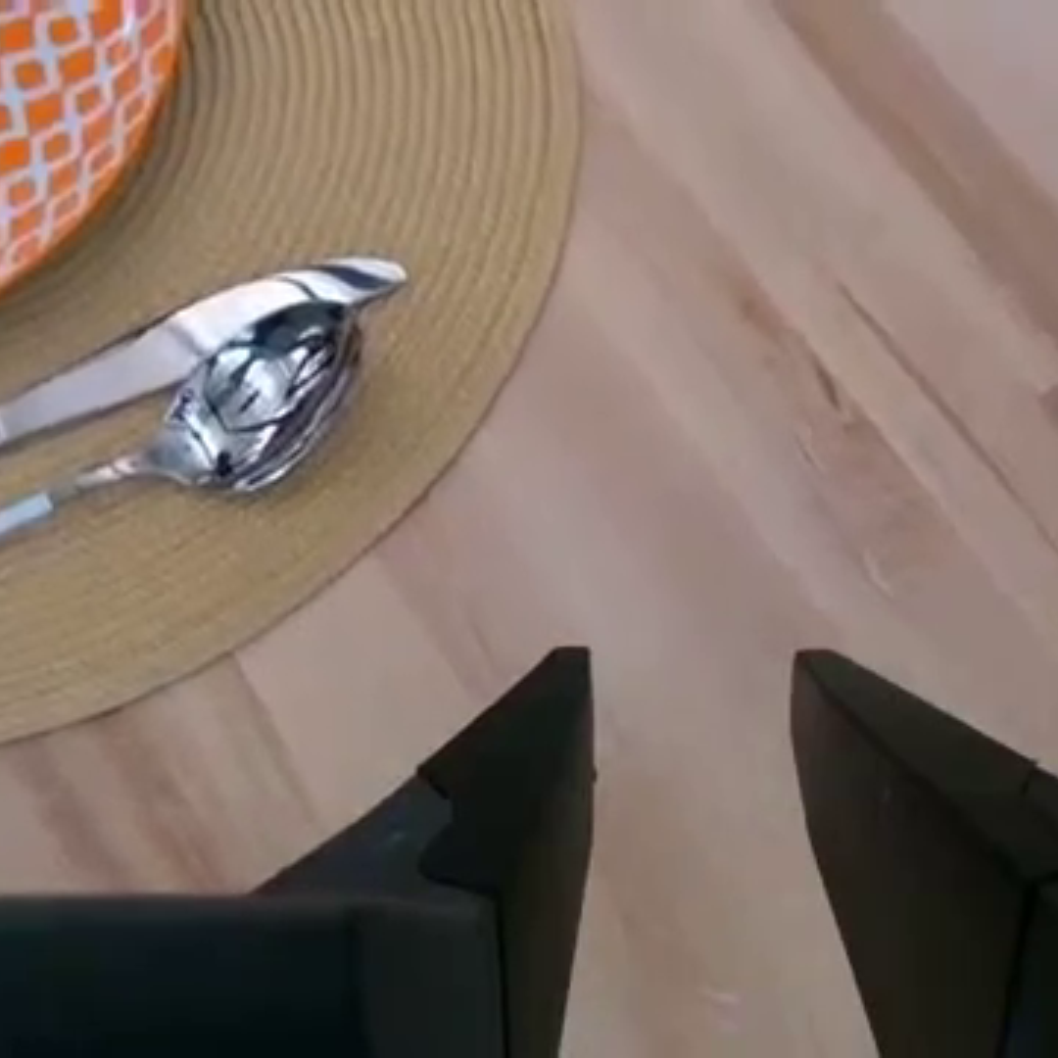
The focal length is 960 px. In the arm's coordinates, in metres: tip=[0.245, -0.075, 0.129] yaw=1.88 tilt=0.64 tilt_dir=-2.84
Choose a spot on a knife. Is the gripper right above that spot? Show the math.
Knife: pixel (27, 398)
Spot straight below the gripper: (651, 758)
Error right in the image ≈ -0.165 m
Error up in the image ≈ 0.091 m
Image right, in the arm's axes = (cos(yaw), sin(yaw)) = (cos(1.88), sin(1.88)) = (-0.304, 0.953)
Image up, in the arm's axes = (-sin(yaw), cos(yaw)) = (-0.953, -0.304)
Move = error right × image right + error up × image up = -0.165 × (-0.304, 0.953) + 0.091 × (-0.953, -0.304) = (-0.037, -0.185) m
Goal = tip + move = (0.245, -0.075) + (-0.037, -0.185) = (0.208, -0.260) m
Length of the move = √((-0.037)² + (-0.185)²) = 0.189 m
Lined up (within 0.02 m)? 0.189 ≥ 0.02, so no
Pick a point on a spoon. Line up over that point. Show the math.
Spoon: pixel (236, 389)
Spot straight below the gripper: (651, 758)
Error right in the image ≈ -0.105 m
Error up in the image ≈ 0.087 m
Image right, in the arm's axes = (cos(yaw), sin(yaw)) = (cos(1.88), sin(1.88)) = (-0.304, 0.953)
Image up, in the arm's axes = (-sin(yaw), cos(yaw)) = (-0.953, -0.304)
Move = error right × image right + error up × image up = -0.105 × (-0.304, 0.953) + 0.087 × (-0.953, -0.304) = (-0.051, -0.127) m
Goal = tip + move = (0.245, -0.075) + (-0.051, -0.127) = (0.194, -0.202) m
Length of the move = √((-0.051)² + (-0.127)²) = 0.137 m
Already lined up (within 0.02 m)? 0.137 ≥ 0.02, so no
